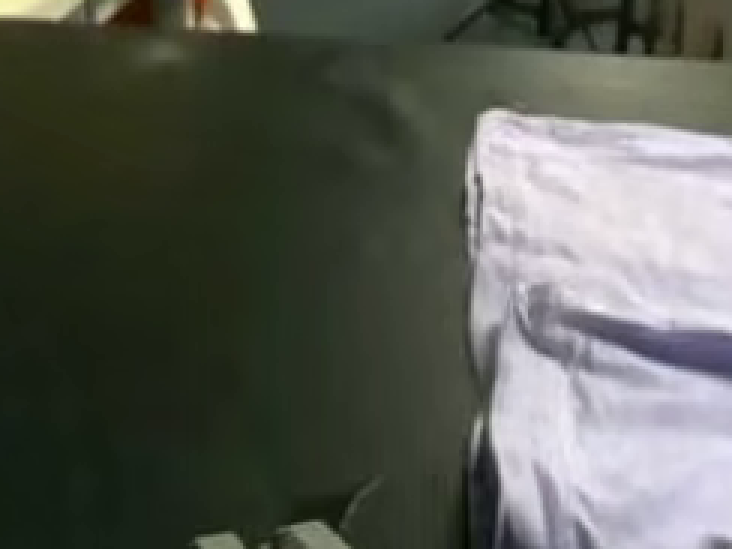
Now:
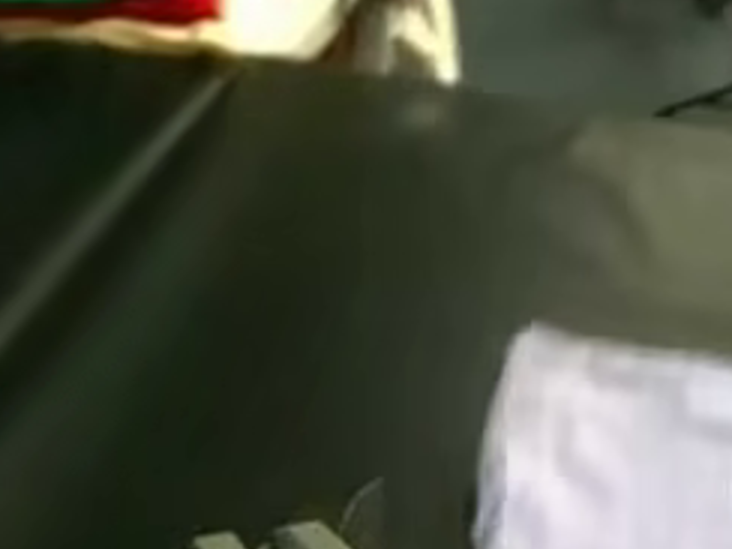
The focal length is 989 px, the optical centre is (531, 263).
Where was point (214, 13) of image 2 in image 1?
out of view
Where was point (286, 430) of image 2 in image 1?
out of view
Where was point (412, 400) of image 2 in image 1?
[96, 295]
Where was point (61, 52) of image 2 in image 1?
out of view
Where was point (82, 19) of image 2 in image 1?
out of view
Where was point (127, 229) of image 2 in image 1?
out of view
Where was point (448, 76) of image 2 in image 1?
hidden
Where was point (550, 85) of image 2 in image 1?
hidden
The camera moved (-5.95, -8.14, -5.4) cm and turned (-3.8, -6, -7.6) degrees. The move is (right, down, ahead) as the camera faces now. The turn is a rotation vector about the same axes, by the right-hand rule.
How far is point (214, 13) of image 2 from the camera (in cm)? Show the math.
Match in image 1: out of view, so can't triangulate
Depth by eye ≈ 62.7 cm
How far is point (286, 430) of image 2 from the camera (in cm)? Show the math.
Match in image 1: out of view, so can't triangulate
Depth by eye ≈ 36.2 cm
